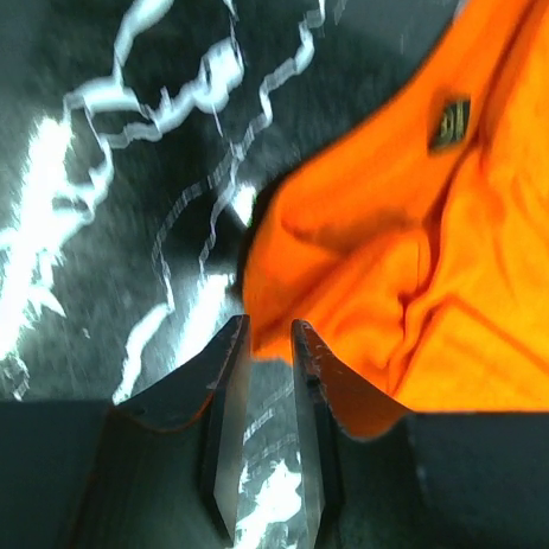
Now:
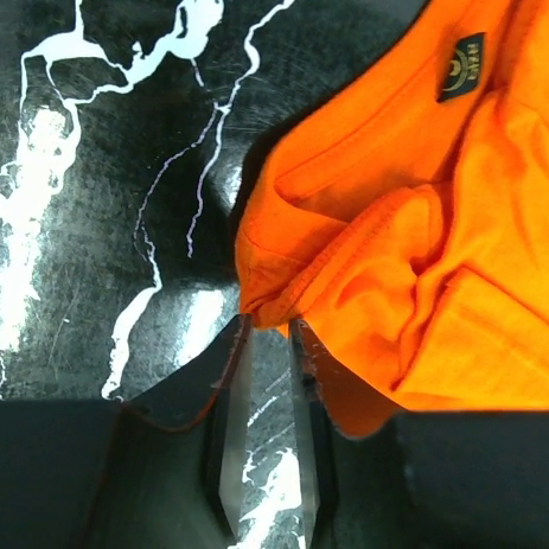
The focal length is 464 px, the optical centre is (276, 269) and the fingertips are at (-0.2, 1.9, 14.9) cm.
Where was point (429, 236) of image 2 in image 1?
[418, 272]
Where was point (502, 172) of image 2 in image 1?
[484, 216]
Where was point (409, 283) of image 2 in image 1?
[398, 314]
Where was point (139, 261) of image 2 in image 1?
[155, 282]
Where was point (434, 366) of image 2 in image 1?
[420, 389]
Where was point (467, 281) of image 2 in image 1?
[452, 313]
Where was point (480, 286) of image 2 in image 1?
[464, 317]
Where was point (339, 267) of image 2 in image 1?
[335, 298]
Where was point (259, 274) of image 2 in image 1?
[264, 303]
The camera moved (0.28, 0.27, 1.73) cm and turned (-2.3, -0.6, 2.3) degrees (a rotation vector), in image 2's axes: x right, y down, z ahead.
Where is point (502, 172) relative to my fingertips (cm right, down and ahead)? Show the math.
Same point in image 1: (484, 216)
Lens distortion: small
Without the rotation = (484, 216) rotated by (2.3, 0.6, -2.3) degrees = (488, 188)
Parallax in y = 188 - 172 = 16 px
Pixels from centre = 188 - 269 = -81 px
Depth = (focal length × move down - pixels from centre × move ahead) / parallax = (464 × 0.27 - (-81) × 1.73) / 16 = (125.28 - (-140.13)) / 16 = 265.41 / 16 = 16.6 cm
Right of the camera = (x - centre x) × depth / focal length = (502 - 276) × 16.6 / 464 = 8.1 cm
Down from the camera = (y - centre y) × depth / focal length = (172 - 269) × 16.6 / 464 = -3.5 cm
From the fingertips = (right, down, depth) - fingertips = (8.1, -3.5, 16.6) - (-0.2, 1.9, 14.9) = (8.3, -5.4, 1.7) cm
Between the fingers? no
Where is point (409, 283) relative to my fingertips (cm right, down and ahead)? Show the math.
Same point in image 1: (398, 314)
Lens distortion: small
Without the rotation = (398, 314) rotated by (2.3, 0.6, -2.3) degrees = (404, 290)
Parallax in y = 290 - 283 = 7 px, too small to triangulate
Estimated depth ≈ 16.3 cm
Right of the camera = (x - centre x) × depth / focal length = (409 - 276) × 16.3 / 464 = 4.7 cm
Down from the camera = (y - centre y) × depth / focal length = (283 - 269) × 16.3 / 464 = 0.5 cm
From the fingertips = (right, down, depth) - fingertips = (4.7, 0.5, 16.3) - (-0.2, 1.9, 14.9) = (4.9, -1.4, 1.4) cm
Between the fingers? no
